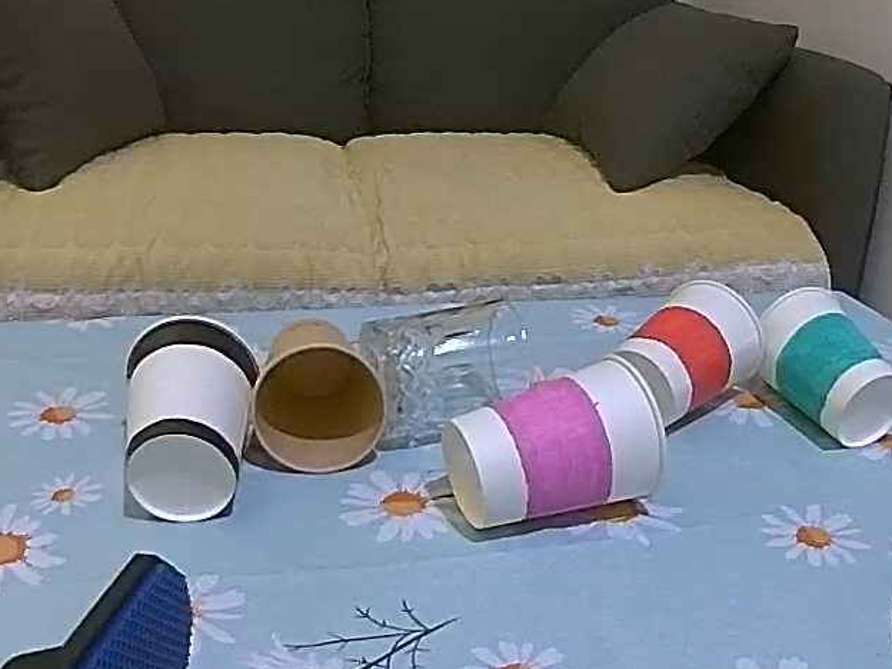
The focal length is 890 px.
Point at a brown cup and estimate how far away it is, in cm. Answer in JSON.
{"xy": [318, 402], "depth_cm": 46.4}
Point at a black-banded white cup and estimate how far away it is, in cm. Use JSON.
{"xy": [190, 370], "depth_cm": 40.9}
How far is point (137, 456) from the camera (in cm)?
37.2
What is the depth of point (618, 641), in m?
0.35
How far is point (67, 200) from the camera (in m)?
0.93
